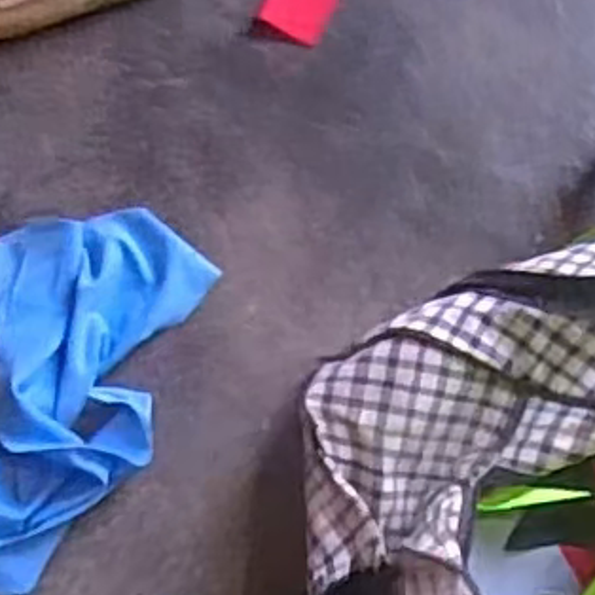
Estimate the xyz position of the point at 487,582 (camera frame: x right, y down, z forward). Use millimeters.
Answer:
(118, 177, 654)

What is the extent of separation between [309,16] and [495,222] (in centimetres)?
21.7

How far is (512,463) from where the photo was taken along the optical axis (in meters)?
0.659

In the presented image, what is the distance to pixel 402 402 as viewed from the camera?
0.656m

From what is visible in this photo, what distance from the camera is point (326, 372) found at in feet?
2.253

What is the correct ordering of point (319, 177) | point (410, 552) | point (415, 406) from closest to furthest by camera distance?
point (410, 552), point (415, 406), point (319, 177)

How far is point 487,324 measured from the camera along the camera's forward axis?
66.7cm

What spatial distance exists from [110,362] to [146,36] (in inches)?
10.21

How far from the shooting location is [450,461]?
678 millimetres

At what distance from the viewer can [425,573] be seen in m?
0.581

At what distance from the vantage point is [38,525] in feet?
2.265

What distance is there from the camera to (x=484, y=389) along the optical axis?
2.216ft

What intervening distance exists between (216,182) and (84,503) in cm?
24.6

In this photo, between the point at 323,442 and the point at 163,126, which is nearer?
the point at 323,442

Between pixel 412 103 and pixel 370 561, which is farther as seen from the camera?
pixel 412 103

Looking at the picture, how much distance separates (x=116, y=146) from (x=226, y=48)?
11.4 cm

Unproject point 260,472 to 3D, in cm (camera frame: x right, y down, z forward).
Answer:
(-2.5, 11.7, 70.8)

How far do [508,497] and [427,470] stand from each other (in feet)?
0.176

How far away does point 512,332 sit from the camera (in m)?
0.665

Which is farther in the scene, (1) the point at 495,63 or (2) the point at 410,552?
(1) the point at 495,63

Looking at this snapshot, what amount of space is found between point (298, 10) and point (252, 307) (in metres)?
0.236

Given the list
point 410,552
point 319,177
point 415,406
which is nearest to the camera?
point 410,552

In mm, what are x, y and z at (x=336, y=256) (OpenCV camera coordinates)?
(28, -29, 753)
